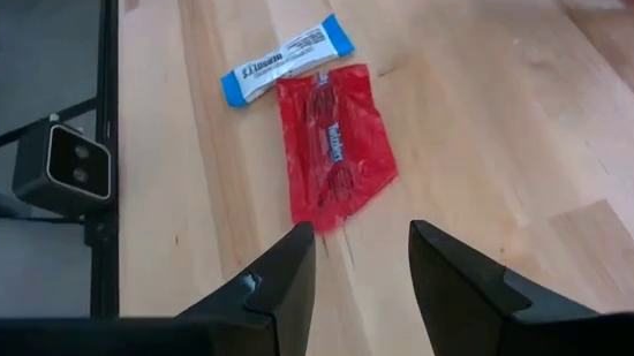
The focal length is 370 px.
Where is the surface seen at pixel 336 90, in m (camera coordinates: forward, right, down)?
(0.240, 0.012, -0.056)

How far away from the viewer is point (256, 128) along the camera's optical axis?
0.841ft

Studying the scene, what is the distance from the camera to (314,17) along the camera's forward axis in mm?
282

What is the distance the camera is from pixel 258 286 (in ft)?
0.224

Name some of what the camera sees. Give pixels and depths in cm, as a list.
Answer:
- blue-and-white bar (288, 58): 25.7 cm
- red packet (337, 145): 22.2 cm

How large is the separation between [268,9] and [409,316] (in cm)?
25.0

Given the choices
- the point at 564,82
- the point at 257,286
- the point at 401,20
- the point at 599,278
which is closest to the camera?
the point at 257,286

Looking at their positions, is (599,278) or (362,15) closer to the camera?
(599,278)

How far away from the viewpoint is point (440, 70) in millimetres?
231

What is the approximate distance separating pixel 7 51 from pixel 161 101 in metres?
2.484

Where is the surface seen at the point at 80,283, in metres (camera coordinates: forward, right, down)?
(0.247, -0.151, 0.068)

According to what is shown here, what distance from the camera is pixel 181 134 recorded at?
0.275 meters

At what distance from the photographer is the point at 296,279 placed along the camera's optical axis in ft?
0.237

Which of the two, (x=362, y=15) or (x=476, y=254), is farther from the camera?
(x=362, y=15)

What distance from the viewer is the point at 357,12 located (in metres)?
0.272

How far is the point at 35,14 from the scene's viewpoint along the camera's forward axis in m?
2.199

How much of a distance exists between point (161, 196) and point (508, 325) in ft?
0.788

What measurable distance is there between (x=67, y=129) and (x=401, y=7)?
0.237m
